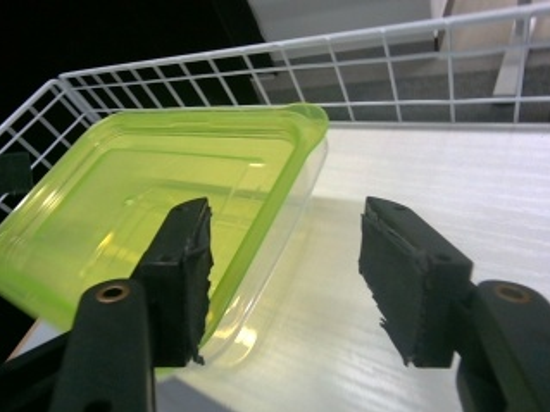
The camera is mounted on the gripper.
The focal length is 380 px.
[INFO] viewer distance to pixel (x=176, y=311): 2.9 in
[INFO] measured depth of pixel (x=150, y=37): 46.9 in
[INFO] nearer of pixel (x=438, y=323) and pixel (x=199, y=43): Pixel (x=438, y=323)
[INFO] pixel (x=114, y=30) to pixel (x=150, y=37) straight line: 4.8 in
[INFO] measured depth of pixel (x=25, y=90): 38.4 in
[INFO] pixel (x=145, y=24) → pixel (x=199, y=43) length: 8.4 in
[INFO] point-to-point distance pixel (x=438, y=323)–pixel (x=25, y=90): 47.1 in
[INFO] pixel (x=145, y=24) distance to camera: 46.0 in
